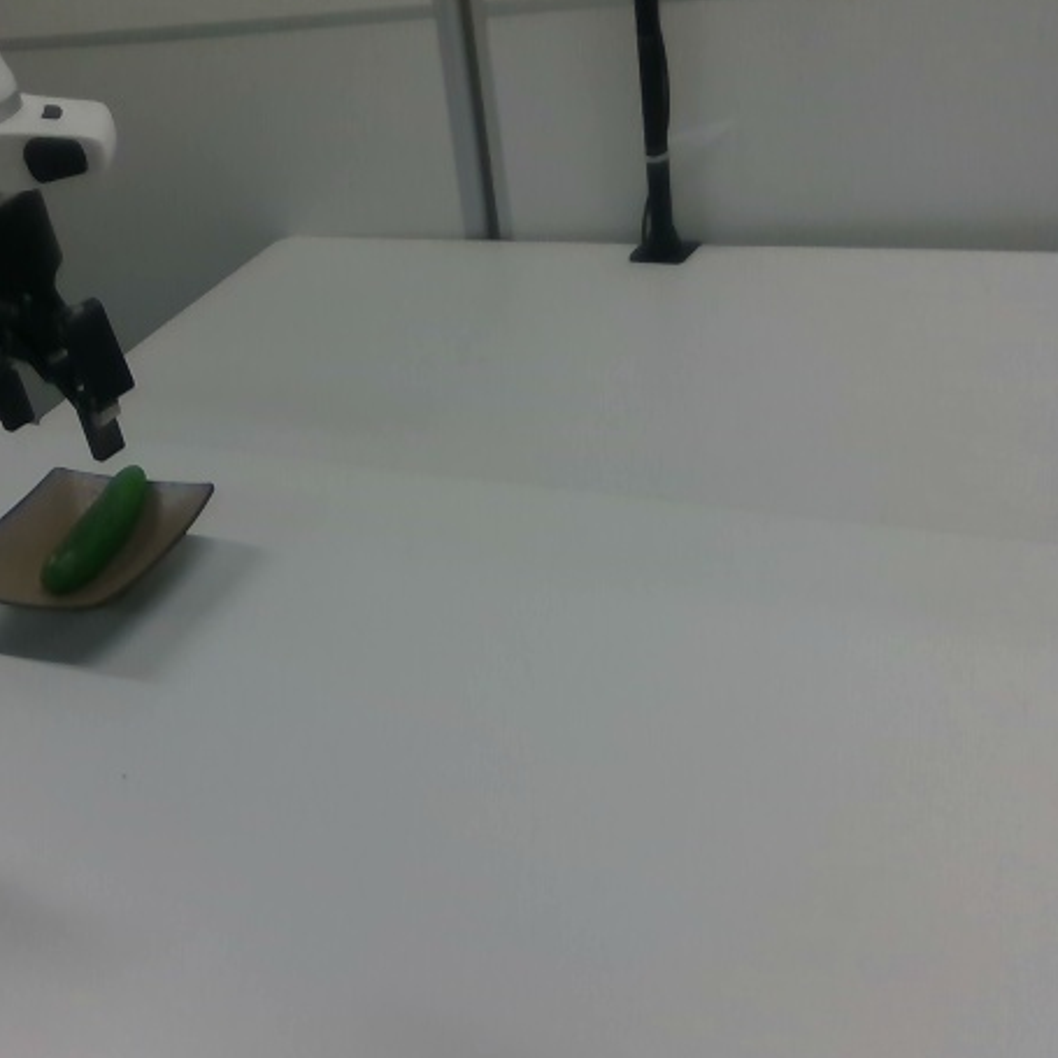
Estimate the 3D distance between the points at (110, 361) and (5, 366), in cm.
11.5
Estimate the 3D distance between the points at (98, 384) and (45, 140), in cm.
14.0
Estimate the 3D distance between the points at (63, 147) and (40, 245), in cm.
6.6
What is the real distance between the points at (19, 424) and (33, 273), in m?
0.146
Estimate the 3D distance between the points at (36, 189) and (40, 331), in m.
0.082
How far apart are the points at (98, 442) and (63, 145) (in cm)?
18.2
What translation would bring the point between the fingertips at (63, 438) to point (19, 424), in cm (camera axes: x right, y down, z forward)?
-3.4, -1.1, 2.5
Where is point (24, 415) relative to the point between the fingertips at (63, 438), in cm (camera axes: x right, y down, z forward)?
-3.2, -1.7, 2.6
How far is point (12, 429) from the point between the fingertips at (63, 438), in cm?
4.4
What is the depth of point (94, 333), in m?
0.817
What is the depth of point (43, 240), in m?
0.815
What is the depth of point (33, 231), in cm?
80.8
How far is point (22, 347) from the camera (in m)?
0.838
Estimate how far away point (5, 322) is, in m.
0.847
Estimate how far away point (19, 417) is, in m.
0.930
